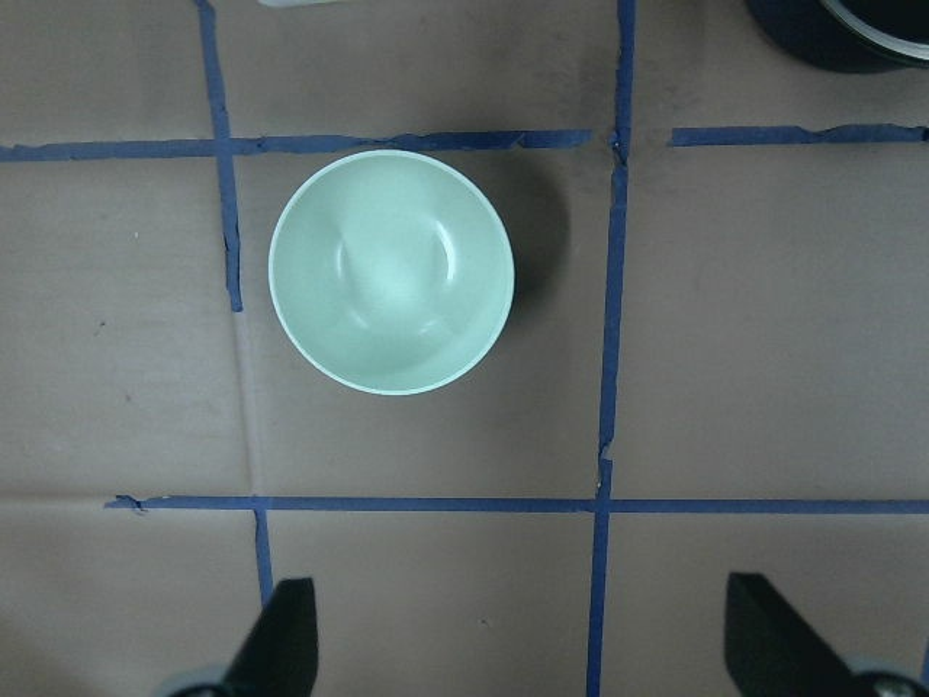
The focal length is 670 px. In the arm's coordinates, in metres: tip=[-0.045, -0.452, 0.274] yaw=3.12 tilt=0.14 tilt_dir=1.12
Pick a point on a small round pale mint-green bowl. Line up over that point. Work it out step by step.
Small round pale mint-green bowl: pixel (392, 257)
Going straight down, the gripper lands at: (513, 345)
Offset right in the image ≈ -0.074 m
Offset up in the image ≈ 0.056 m
Image right, in the arm's axes = (cos(yaw), sin(yaw)) = (cos(3.12), sin(3.12)) = (-1.000, 0.022)
Image up, in the arm's axes = (-sin(yaw), cos(yaw)) = (-0.022, -1.000)
Move = offset right * image right + offset up * image up = -0.074 * (-1.000, 0.022) + 0.056 * (-0.022, -1.000) = (0.073, -0.058) m
Target = tip + move = (-0.045, -0.452) + (0.073, -0.058) = (0.028, -0.510) m
Length of the move = sqrt(0.073^2 + (-0.058)^2) = 0.093 m
Already lined up (within 0.02 m)? 0.093 >= 0.02, so no
